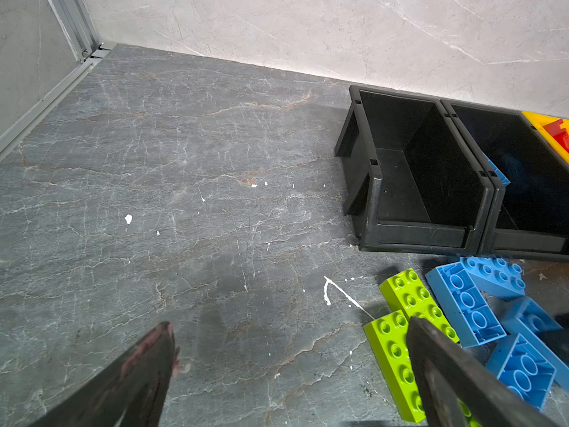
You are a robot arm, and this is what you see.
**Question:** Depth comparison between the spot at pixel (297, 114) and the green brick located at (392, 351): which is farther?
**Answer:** spot at pixel (297, 114)

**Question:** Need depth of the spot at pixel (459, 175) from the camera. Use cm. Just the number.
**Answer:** 24.5

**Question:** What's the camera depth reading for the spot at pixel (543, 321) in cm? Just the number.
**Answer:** 21.2

